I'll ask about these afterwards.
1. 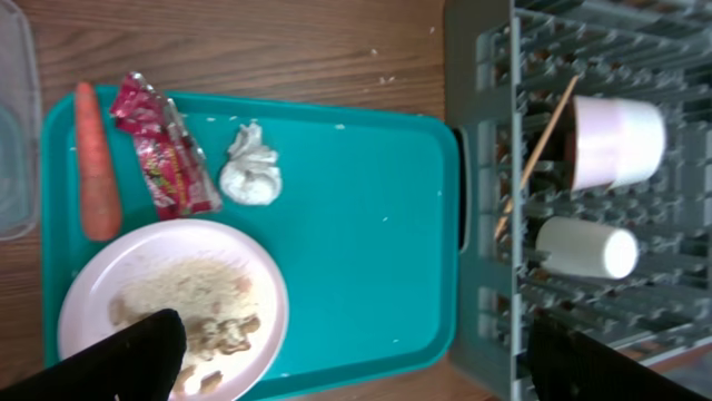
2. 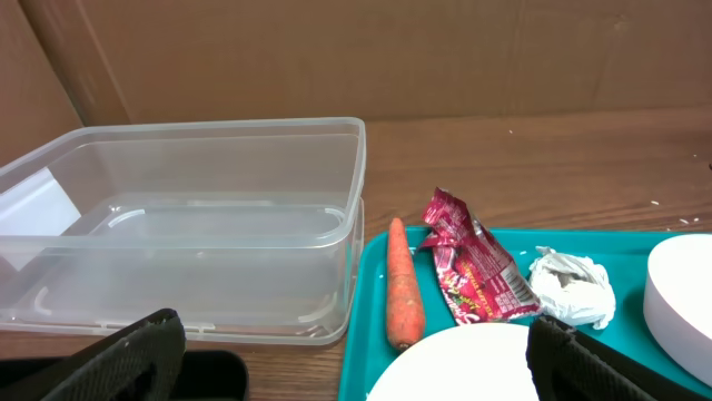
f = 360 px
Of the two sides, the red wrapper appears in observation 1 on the left.
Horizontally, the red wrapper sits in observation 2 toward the right.
